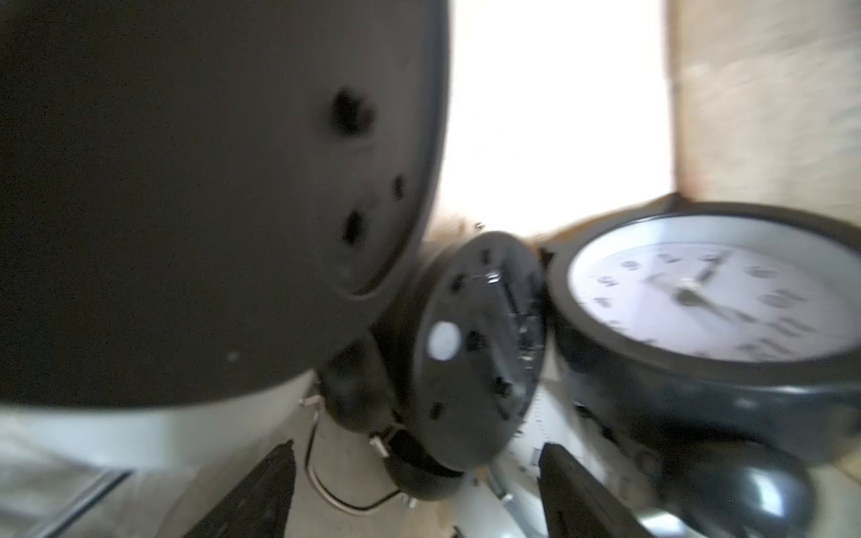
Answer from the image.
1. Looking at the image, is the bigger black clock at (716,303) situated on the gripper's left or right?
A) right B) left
A) right
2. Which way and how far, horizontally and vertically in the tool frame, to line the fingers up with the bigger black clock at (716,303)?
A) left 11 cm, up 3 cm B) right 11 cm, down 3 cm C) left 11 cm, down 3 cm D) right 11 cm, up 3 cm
D) right 11 cm, up 3 cm
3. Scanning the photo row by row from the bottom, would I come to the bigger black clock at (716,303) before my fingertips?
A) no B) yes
A) no
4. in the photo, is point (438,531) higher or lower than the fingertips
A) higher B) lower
B) lower
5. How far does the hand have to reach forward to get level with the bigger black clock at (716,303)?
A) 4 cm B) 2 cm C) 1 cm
A) 4 cm
